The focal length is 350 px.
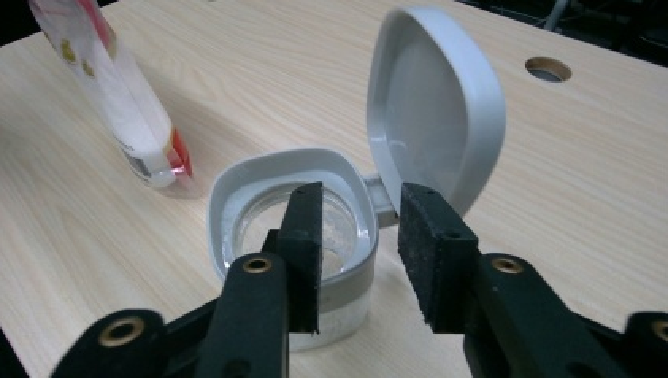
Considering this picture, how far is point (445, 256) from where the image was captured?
7.4 centimetres

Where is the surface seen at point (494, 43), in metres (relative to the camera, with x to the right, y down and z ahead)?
(0.197, -0.179, 0.423)

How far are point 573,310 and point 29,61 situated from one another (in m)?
0.607

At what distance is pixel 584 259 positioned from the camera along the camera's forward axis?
25.2 centimetres

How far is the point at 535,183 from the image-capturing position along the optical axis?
0.966ft

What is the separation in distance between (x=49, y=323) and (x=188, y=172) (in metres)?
0.134

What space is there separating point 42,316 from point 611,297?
1.274 ft

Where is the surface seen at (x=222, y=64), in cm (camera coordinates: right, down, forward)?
(-13.0, -14.6, 40.3)

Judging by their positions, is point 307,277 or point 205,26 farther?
point 205,26

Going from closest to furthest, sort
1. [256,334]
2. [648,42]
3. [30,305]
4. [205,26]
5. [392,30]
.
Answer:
1. [256,334]
2. [392,30]
3. [30,305]
4. [205,26]
5. [648,42]

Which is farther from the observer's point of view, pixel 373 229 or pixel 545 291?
pixel 373 229

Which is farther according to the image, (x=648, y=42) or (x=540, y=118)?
(x=648, y=42)

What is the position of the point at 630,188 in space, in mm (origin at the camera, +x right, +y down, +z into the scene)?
(251, -1, 291)

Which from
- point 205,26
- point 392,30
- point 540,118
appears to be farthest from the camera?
point 205,26

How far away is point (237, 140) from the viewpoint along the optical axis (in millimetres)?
328

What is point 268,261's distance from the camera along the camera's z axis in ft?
0.237

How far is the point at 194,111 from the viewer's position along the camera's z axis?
0.353 metres

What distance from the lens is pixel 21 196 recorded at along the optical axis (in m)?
0.292

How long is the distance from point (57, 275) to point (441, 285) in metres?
0.286

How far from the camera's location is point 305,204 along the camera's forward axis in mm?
93

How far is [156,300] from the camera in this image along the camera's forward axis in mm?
237

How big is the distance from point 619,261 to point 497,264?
25.5 centimetres

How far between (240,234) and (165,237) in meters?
0.126
